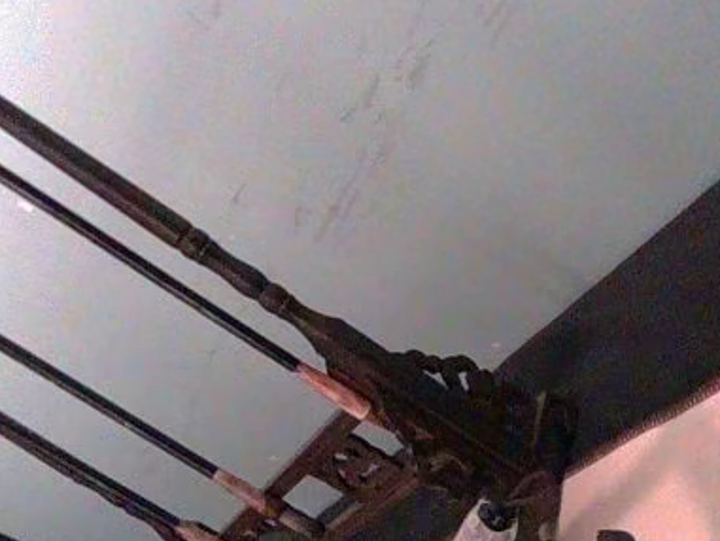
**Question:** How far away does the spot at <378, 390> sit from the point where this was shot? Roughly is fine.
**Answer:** About 13 inches

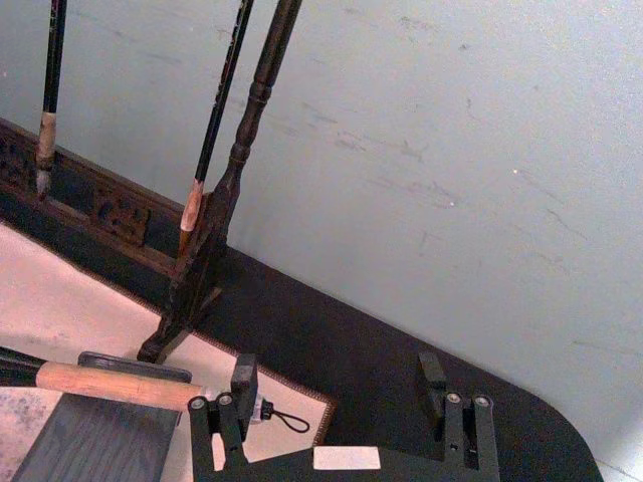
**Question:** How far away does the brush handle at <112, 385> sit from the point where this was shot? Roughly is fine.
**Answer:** About 8 inches

